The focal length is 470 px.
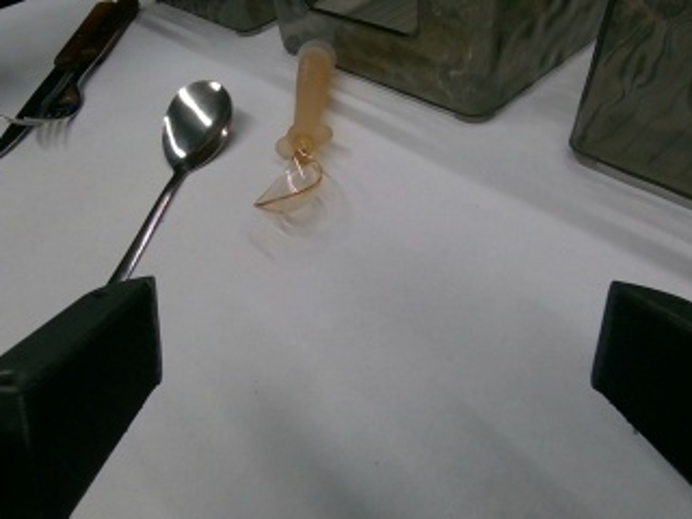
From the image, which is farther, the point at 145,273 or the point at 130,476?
the point at 145,273

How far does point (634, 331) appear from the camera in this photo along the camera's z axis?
0.082m

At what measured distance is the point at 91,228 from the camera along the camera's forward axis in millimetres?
203

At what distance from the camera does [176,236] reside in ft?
0.627

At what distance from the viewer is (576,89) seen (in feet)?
0.719

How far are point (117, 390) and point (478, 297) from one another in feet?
0.369

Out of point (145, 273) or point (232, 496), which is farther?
point (145, 273)

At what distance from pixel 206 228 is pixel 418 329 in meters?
0.098

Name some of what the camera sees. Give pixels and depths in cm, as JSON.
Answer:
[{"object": "orange plastic spoon", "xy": [299, 139], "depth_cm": 20.9}]

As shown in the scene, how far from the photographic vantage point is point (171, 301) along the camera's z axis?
16.9cm

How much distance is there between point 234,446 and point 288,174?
0.385 feet

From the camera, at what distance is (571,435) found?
0.397 feet

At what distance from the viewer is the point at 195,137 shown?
0.724 ft

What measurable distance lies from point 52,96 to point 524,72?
27.7 centimetres

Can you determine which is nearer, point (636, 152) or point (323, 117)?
point (636, 152)

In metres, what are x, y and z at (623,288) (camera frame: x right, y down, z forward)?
(0.049, 0.005, 0.085)

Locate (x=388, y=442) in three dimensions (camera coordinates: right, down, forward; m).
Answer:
(0.011, 0.049, 0.126)

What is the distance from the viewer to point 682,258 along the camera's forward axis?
0.497 feet
